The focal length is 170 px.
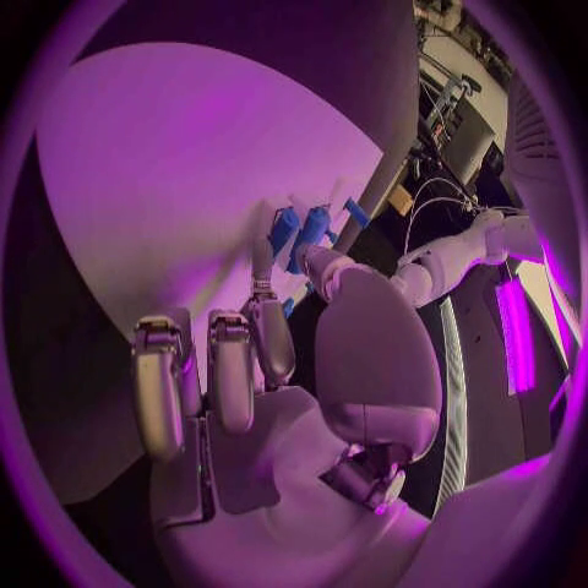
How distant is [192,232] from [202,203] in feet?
0.05

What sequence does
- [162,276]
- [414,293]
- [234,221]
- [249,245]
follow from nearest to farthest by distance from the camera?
1. [162,276]
2. [234,221]
3. [249,245]
4. [414,293]

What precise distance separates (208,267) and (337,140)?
14.3 cm

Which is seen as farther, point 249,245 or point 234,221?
point 249,245

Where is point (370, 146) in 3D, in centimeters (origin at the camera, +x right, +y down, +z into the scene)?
(11.4, -16.7, 18.4)

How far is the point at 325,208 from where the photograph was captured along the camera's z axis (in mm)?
147

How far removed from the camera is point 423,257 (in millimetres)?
309

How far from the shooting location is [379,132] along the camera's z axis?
7.01 inches

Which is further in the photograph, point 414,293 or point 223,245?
point 414,293

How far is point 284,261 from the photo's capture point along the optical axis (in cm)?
16.6

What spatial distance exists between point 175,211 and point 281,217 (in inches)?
2.66

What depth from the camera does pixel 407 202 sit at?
145.6 centimetres

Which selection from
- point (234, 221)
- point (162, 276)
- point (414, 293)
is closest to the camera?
point (162, 276)

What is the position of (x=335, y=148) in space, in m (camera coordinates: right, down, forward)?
(0.042, -0.109, 0.131)

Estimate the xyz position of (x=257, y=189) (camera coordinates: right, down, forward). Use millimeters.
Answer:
(-21, -55, 100)

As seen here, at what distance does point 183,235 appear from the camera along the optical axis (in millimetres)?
77

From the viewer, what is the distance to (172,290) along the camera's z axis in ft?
0.30

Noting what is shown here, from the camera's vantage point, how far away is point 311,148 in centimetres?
11.0

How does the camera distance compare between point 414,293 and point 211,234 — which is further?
point 414,293

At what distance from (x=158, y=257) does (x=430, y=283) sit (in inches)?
17.28

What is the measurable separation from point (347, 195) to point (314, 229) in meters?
0.14

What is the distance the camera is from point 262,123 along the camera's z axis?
2.75 inches

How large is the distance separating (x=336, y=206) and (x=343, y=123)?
4.41 inches
